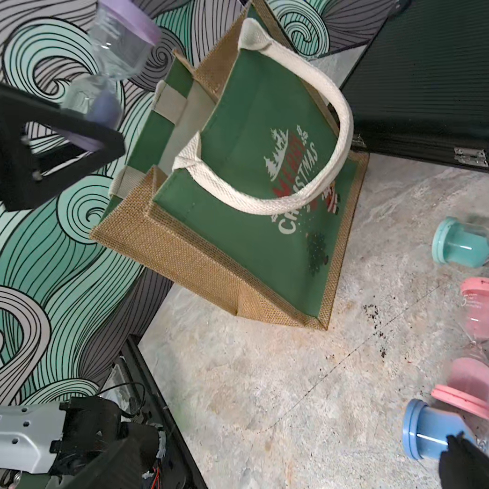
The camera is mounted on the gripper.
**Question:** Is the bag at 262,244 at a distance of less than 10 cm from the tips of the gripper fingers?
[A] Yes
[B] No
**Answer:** B

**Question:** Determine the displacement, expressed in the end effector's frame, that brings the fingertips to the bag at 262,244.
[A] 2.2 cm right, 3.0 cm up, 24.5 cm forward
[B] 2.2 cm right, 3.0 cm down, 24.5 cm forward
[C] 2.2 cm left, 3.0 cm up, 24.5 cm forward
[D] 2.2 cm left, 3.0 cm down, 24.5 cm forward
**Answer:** D

